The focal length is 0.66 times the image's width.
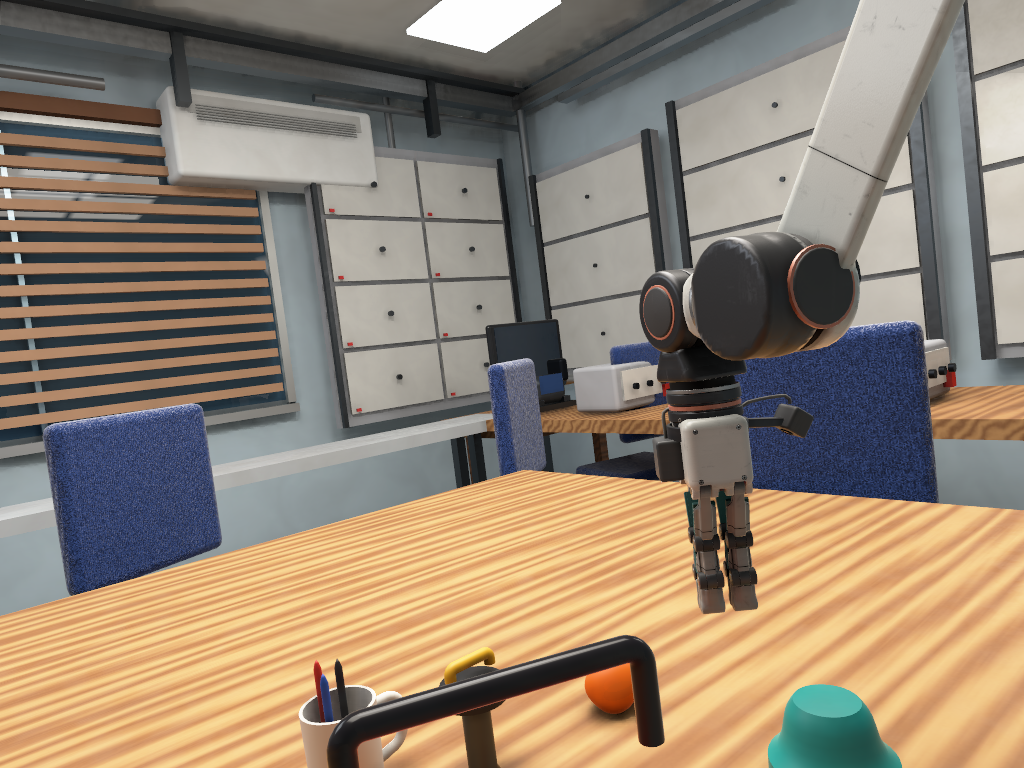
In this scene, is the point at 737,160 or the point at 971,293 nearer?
the point at 971,293

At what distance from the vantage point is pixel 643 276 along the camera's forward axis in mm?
4419

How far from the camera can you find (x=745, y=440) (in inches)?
22.29

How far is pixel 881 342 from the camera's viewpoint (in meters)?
1.597

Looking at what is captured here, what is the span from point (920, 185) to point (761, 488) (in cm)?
219.3

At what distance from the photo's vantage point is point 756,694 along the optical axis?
0.792 meters

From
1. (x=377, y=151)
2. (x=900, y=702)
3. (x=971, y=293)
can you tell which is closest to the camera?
(x=900, y=702)

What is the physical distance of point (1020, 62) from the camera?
9.365 feet

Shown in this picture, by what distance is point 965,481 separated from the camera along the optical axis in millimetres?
3328

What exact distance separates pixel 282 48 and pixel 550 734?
413.1cm

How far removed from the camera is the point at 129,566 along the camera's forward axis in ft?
6.448

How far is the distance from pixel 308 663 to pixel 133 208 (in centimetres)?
343.5

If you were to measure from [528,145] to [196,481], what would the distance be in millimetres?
3774

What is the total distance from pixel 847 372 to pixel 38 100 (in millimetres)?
3858

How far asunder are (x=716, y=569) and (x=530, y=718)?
0.339 meters

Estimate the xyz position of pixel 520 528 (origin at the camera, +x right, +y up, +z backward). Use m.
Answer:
(0.020, -0.345, -1.647)

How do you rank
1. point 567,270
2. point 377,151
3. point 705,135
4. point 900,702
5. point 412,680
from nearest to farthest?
point 900,702 → point 412,680 → point 705,135 → point 377,151 → point 567,270

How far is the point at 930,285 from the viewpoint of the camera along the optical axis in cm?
318.2

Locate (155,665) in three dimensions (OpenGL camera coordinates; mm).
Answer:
(-565, -446, -1093)

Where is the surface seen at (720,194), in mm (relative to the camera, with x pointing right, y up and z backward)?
(1189, 1081, -3936)

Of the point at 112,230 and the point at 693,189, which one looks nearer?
the point at 112,230

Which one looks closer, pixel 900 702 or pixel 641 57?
pixel 900 702

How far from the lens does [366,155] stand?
172.91 inches
